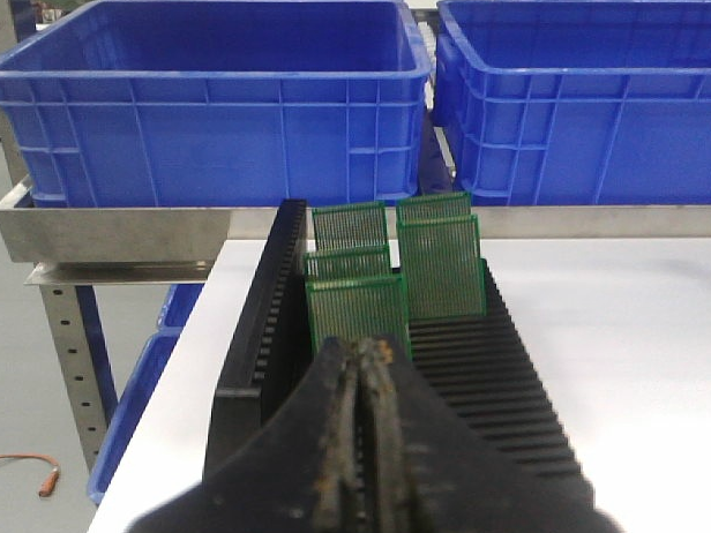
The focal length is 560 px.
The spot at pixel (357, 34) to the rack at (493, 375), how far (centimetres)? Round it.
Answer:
Best guess: 59 centimeters.
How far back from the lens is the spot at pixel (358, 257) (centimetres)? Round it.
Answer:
Around 38 centimeters.
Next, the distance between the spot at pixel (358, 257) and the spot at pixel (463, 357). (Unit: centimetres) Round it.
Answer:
They're about 10 centimeters apart.
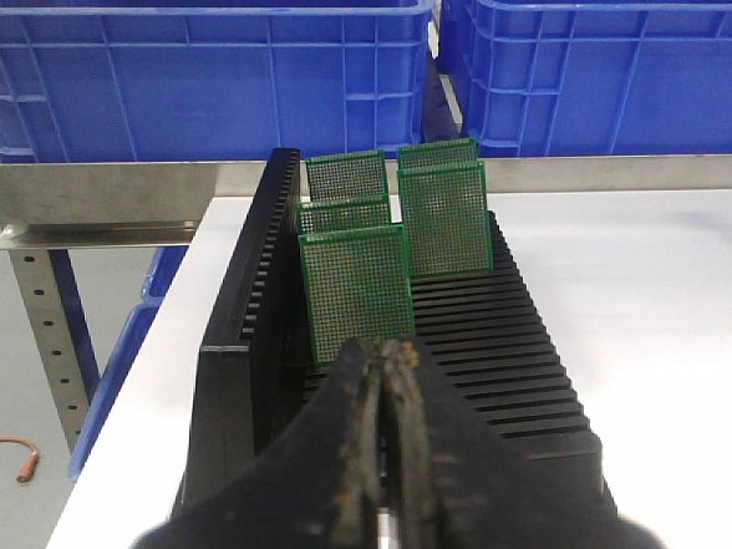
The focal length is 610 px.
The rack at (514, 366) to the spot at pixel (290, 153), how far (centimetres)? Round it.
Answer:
Best guess: 23 centimeters.
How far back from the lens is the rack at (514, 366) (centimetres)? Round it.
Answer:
Around 33 centimeters.
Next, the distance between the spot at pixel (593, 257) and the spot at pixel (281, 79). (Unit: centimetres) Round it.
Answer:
They're about 31 centimeters apart.
